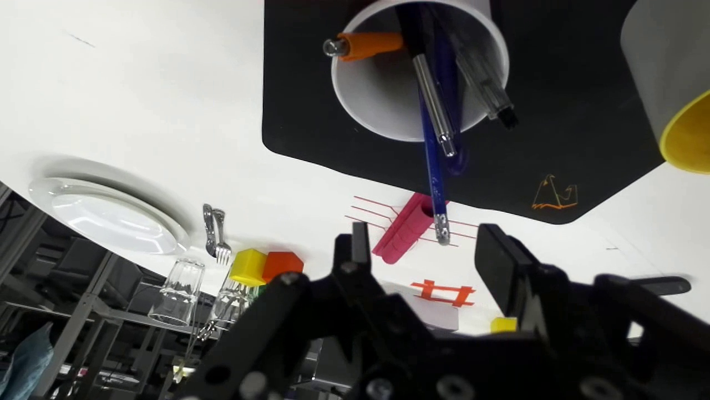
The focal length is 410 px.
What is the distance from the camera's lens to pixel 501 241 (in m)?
0.149

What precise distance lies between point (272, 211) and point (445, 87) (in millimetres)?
400

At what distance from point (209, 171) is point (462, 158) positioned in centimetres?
38.0

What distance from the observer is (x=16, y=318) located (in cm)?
355.5

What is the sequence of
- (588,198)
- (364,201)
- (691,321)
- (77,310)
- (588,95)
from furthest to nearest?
(77,310) → (364,201) → (588,198) → (588,95) → (691,321)

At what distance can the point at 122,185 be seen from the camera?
0.587m

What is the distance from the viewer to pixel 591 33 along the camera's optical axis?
27.7 centimetres

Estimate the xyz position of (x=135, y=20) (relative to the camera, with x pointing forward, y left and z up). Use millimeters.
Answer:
(332, 182, 150)

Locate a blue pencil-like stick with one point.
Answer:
(434, 171)

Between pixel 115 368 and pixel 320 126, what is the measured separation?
4.714 metres

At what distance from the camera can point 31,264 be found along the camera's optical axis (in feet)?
10.242

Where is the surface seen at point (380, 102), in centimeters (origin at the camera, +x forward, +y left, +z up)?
(24.1, -1.5, 5.9)

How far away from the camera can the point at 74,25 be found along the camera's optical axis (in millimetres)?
348

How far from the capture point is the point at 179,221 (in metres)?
0.660

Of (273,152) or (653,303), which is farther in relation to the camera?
(273,152)

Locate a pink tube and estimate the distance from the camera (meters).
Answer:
[405,231], 0.523 meters

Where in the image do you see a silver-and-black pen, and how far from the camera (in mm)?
(431, 94), 221 mm

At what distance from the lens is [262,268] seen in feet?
2.291

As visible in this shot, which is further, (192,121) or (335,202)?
(335,202)

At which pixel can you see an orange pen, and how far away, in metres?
(371, 45), 0.199 metres

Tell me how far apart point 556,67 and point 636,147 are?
12.5 cm

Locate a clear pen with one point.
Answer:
[480, 78]
